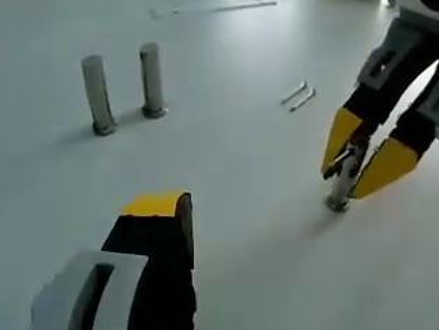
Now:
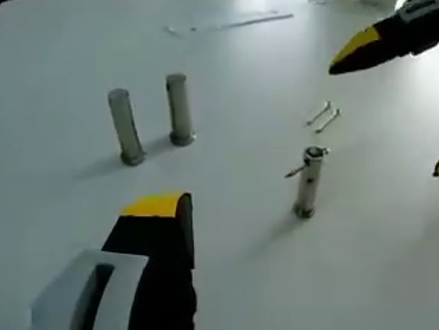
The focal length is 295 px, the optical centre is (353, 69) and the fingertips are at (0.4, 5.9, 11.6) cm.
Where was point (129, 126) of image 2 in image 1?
[102, 98]
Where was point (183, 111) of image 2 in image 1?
[155, 84]
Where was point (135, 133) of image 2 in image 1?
[107, 105]
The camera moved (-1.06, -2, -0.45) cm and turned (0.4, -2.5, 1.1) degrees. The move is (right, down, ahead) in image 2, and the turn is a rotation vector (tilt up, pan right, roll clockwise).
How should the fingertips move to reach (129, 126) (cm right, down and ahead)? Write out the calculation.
Same point in image 1: (102, 98)
Lens distortion: too large to triangulate
Depth ≈ 18.3 cm
Right of the camera ≈ -18.0 cm
Down from the camera ≈ 4.6 cm
From the fingertips = (right, down, depth) - fingertips = (-18.0, 4.6, 18.3) - (0.4, 5.9, 11.6) = (-18.4, -1.3, 6.7) cm
Is that point where the fingertips would close? no
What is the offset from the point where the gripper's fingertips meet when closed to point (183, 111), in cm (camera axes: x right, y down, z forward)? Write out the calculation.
Same point in image 1: (155, 84)
Lens distortion: too large to triangulate
Depth ≈ 22.4 cm
Right of the camera ≈ -14.8 cm
Down from the camera ≈ 3.7 cm
From the fingertips = (right, down, depth) - fingertips = (-14.8, 3.7, 22.4) - (0.4, 5.9, 11.6) = (-15.2, -2.2, 10.8) cm
Is that point where the fingertips would close? no
